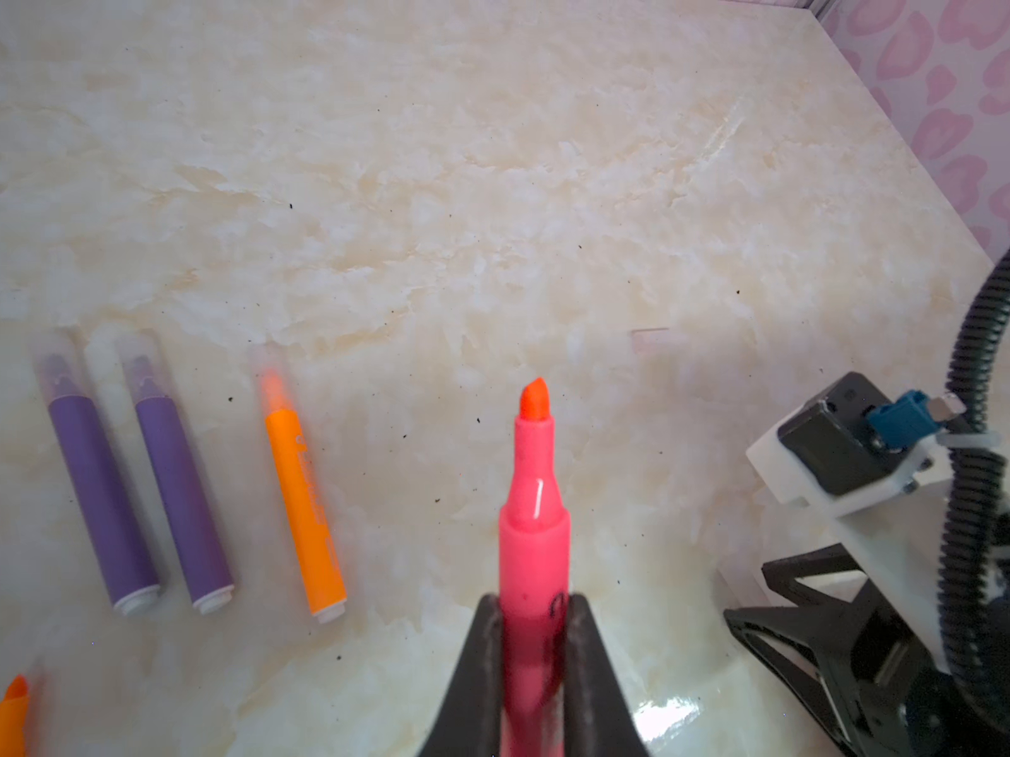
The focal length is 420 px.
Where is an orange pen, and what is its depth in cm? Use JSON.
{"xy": [304, 511], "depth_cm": 20.3}
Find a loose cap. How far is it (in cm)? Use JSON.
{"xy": [651, 339], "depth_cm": 30.9}
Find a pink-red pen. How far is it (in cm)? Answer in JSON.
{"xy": [533, 524], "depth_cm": 8.1}
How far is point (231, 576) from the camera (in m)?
0.196
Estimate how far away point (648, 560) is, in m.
0.250
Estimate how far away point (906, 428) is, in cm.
14.2
